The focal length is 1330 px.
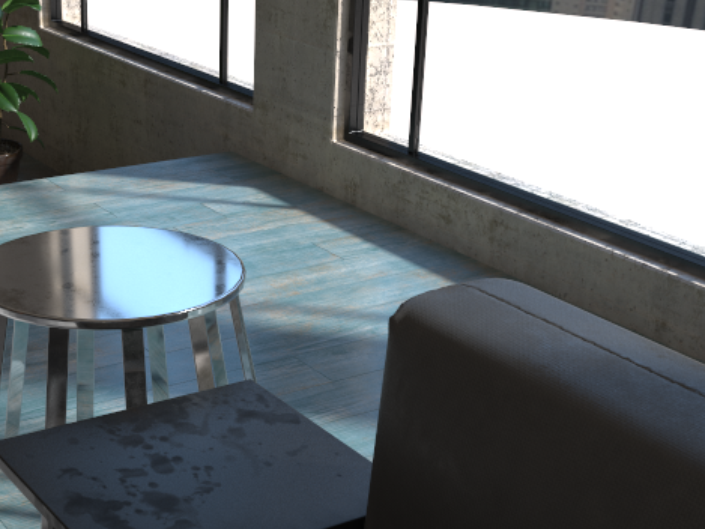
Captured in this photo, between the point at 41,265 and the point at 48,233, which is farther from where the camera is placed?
the point at 48,233

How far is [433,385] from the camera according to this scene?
56.4 inches

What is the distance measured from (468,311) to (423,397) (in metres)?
0.11

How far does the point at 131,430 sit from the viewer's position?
1805mm

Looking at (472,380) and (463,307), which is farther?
(463,307)

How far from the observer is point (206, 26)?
4.84 meters

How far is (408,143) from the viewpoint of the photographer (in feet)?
13.1

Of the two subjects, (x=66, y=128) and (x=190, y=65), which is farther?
(x=66, y=128)

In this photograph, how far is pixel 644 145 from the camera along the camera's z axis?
10.7 ft

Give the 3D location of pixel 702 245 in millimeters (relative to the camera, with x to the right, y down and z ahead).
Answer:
(805, -40, 3172)

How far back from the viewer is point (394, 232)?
3.92 metres

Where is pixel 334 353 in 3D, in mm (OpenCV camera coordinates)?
(-42, 206, 3065)

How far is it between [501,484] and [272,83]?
321 cm

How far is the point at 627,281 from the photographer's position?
3.28m

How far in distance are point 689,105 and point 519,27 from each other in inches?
23.0

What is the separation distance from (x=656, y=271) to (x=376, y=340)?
2.21 ft

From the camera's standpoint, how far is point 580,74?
11.2 feet

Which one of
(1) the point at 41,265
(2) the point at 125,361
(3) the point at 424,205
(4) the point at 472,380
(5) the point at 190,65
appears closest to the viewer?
(4) the point at 472,380

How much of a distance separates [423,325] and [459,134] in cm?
239

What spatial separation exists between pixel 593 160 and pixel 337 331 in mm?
788

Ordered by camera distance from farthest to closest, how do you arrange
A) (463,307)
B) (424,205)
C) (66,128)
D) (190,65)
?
1. (66,128)
2. (190,65)
3. (424,205)
4. (463,307)

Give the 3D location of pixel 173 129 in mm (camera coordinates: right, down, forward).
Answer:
(-674, -506, 5028)

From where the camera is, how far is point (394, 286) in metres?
3.50
